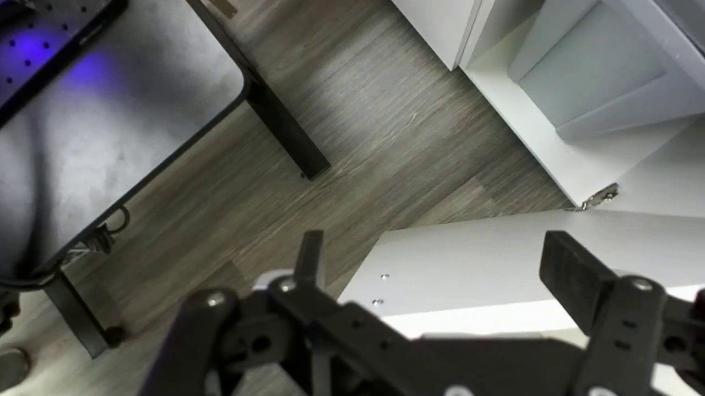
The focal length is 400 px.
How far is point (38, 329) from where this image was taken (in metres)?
1.303

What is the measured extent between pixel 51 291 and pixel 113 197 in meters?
1.087

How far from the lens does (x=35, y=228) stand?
0.412m

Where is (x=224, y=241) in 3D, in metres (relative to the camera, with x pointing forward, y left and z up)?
(1.234, 0.403, -0.130)

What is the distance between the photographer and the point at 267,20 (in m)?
1.188

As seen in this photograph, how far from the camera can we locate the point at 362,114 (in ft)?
3.894

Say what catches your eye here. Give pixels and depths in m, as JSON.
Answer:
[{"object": "grey bin", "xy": [595, 66], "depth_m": 0.648}]

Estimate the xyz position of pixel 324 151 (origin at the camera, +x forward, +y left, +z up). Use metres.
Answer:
(1.202, 0.094, 0.142)

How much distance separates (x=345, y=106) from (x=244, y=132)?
31.2 centimetres

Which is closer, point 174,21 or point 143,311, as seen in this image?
point 174,21

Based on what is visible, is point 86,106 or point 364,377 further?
point 86,106

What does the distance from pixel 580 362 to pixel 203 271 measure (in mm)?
1288

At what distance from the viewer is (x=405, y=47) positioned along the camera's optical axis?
45.79 inches

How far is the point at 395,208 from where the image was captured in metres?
1.199

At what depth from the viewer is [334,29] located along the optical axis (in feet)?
3.857

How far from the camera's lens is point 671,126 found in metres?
0.968

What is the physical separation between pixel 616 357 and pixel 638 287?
4.4 cm
